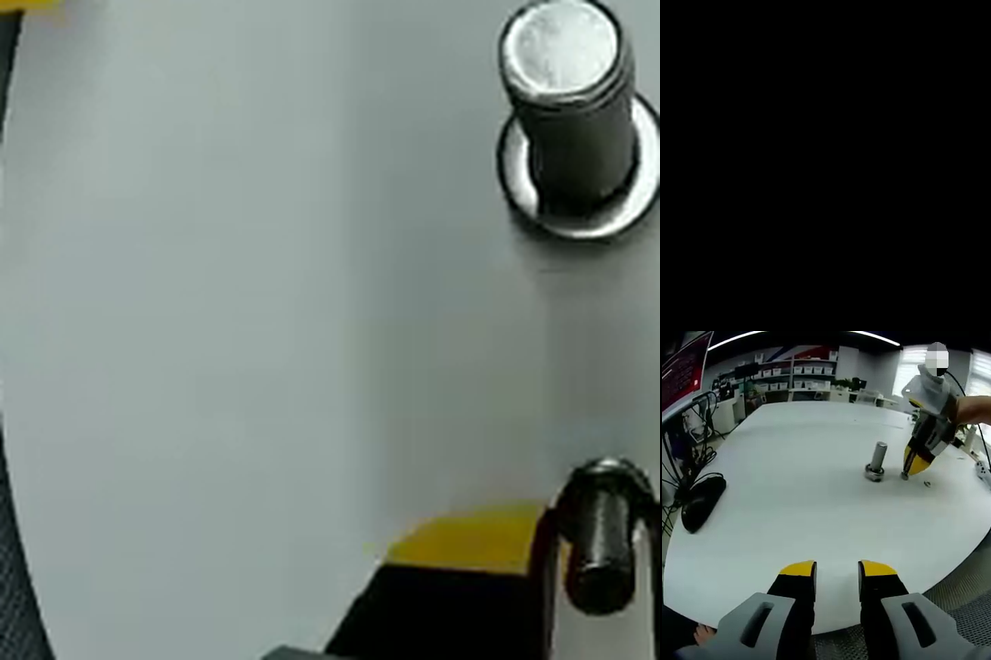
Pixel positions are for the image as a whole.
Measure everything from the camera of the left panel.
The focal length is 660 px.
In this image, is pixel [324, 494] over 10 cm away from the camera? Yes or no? yes
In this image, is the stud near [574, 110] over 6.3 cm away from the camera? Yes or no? yes
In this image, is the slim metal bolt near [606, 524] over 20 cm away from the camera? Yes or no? no
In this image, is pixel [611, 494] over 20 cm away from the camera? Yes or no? no
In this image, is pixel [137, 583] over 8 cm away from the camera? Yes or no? yes
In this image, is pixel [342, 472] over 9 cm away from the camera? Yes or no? yes
